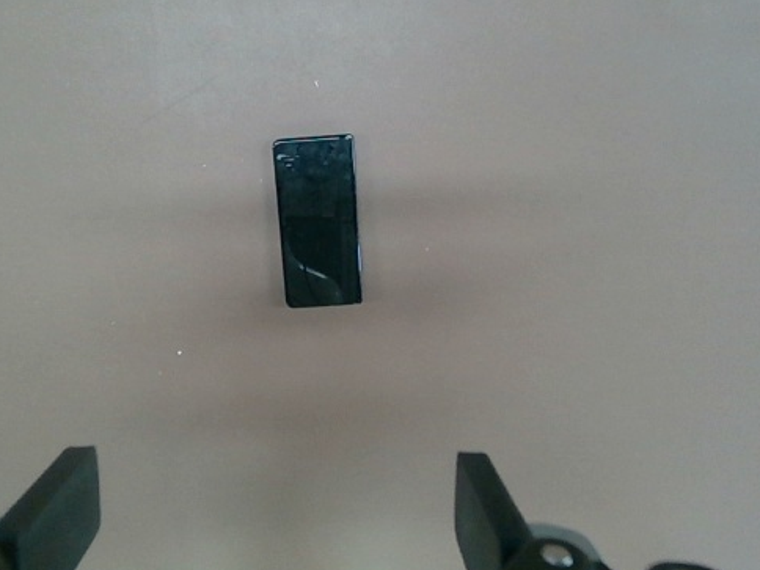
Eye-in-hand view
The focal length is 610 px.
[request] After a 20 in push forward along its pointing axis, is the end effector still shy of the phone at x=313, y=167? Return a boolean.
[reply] False
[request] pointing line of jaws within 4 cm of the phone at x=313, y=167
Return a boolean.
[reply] False
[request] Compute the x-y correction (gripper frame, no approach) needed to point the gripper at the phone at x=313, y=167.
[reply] Right: 0.2 in and up: 3.3 in
